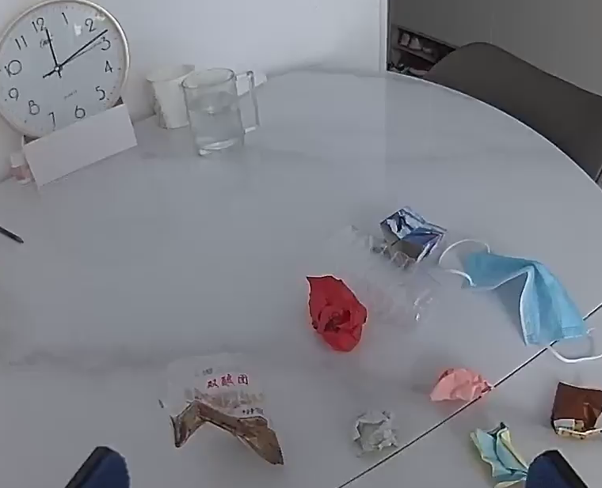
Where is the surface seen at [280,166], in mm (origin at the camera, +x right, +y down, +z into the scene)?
(-31, -114, 710)

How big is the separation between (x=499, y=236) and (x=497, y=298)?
0.353 feet

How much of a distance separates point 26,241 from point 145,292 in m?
0.257

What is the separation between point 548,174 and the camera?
672 millimetres

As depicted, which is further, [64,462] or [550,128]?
[550,128]

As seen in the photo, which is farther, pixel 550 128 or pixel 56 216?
pixel 550 128

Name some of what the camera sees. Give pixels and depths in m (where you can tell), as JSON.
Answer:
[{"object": "pen", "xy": [4, 230], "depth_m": 0.670}, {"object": "grey chair", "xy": [525, 104], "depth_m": 0.815}, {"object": "snack bag", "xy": [228, 416], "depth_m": 0.364}, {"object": "blue face mask", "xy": [529, 293], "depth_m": 0.449}, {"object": "glass pitcher", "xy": [216, 111]}, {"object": "clock", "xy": [59, 64], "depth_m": 0.729}]

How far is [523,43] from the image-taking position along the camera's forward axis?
1.982m

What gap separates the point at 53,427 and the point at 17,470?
0.193ft

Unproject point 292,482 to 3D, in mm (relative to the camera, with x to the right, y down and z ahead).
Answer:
(-8, 189, 357)

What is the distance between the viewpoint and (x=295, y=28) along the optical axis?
98.3 cm

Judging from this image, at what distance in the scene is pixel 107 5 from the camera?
739 mm

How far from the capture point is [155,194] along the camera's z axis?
685 millimetres

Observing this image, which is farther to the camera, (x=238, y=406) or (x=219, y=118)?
(x=219, y=118)

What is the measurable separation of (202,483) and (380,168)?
48.9 cm

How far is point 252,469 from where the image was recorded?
0.368m

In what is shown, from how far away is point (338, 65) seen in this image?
1.101 m

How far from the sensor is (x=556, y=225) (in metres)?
0.580
